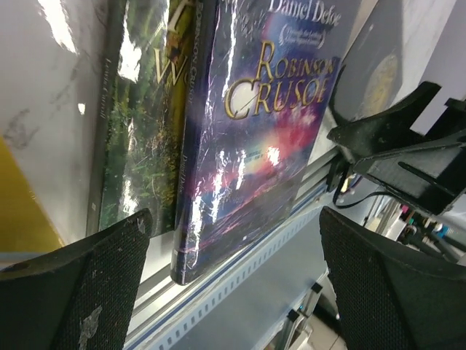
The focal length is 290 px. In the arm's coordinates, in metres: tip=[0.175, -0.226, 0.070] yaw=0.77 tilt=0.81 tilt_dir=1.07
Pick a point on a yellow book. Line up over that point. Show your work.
Yellow book: pixel (26, 231)
Spot straight below the gripper: (187, 178)
Offset right in the image: about -0.081 m
Offset up in the image: about 0.007 m (as if seen from straight overhead; perspective puts the point's pixel below the landing spot)
Image right, in the arm's axes = (cos(yaw), sin(yaw)) = (cos(0.77), sin(0.77)) = (0.718, 0.696)
Image up, in the arm's axes = (-sin(yaw), cos(yaw)) = (-0.696, 0.718)
Move = offset right * image right + offset up * image up = -0.081 * (0.718, 0.696) + 0.007 * (-0.696, 0.718) = (-0.063, -0.051) m
Goal = tip + move = (0.175, -0.226) + (-0.063, -0.051) = (0.112, -0.277) m
Length of the move = sqrt((-0.063)^2 + (-0.051)^2) = 0.081 m
Already lined up (within 0.02 m)? 0.081 >= 0.02, so no
